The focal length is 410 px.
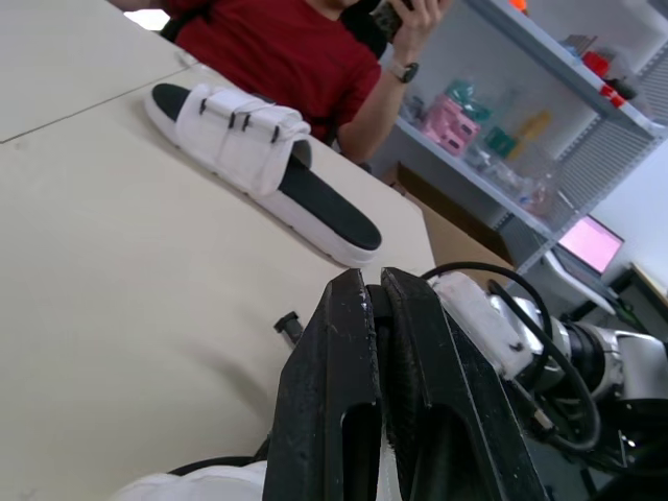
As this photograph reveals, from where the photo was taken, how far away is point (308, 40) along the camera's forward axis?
887 mm

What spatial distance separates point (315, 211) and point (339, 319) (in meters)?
0.31

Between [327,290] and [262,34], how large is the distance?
2.969 feet

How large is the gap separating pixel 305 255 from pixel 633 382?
0.886ft

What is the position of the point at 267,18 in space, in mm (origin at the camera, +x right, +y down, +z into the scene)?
(-144, -487, 857)

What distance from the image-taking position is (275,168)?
1.187 feet

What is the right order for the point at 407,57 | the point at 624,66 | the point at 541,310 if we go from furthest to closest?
the point at 624,66, the point at 407,57, the point at 541,310

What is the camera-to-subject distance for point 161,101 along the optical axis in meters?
0.36

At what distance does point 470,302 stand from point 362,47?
94.2cm

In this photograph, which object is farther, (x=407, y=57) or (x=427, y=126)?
(x=427, y=126)

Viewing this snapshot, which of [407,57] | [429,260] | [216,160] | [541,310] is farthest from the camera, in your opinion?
[407,57]

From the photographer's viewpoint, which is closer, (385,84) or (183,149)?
(183,149)

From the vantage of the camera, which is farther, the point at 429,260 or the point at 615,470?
the point at 429,260

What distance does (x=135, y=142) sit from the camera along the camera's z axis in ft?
1.11

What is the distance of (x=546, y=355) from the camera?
0.26 m

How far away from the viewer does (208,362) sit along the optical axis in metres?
0.22

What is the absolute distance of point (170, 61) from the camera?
513mm

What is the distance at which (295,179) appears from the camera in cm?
40.2

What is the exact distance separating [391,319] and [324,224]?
0.30 m

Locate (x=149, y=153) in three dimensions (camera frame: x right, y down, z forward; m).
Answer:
(-0.155, -0.080, 0.339)

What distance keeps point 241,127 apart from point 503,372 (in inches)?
11.33

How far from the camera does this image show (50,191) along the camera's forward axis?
250mm

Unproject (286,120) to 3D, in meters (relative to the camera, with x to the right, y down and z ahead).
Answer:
(-0.044, -0.114, 0.362)
